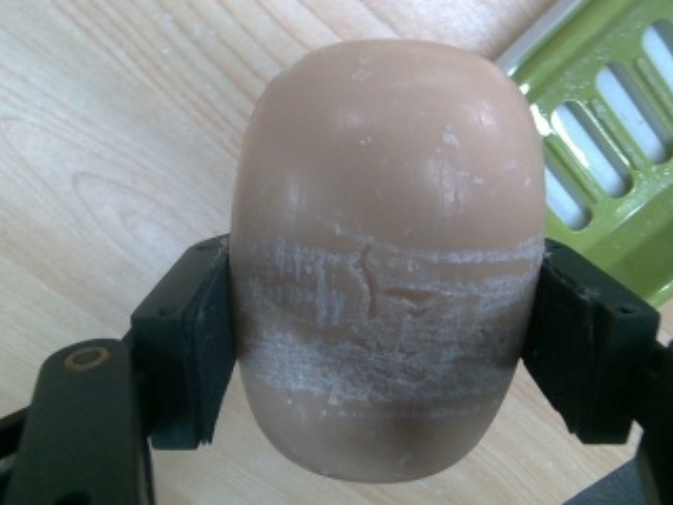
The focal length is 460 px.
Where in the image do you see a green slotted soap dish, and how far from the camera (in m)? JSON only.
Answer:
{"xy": [671, 158], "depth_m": 0.158}

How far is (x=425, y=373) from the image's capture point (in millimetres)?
78

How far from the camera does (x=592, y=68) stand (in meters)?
0.146

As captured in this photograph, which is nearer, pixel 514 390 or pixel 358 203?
pixel 358 203

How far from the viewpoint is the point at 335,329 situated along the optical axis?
7.6 centimetres

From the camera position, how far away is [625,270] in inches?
6.31

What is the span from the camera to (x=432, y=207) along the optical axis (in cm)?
6.8

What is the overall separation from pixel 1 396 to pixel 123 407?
0.659ft

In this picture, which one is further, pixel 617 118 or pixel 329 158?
pixel 617 118

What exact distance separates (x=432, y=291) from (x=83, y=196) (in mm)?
151

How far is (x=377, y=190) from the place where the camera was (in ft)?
0.224

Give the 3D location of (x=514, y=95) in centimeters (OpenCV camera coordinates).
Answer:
(2.9, -2.6, 7.3)

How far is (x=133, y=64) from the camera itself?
0.506 ft

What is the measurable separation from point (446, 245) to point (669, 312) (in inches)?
6.96

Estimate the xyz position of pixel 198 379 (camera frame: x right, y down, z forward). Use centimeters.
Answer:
(-2.1, 2.0, 7.1)

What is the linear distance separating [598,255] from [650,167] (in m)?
0.036

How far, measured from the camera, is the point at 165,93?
15.8 cm

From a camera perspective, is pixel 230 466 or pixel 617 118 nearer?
pixel 617 118
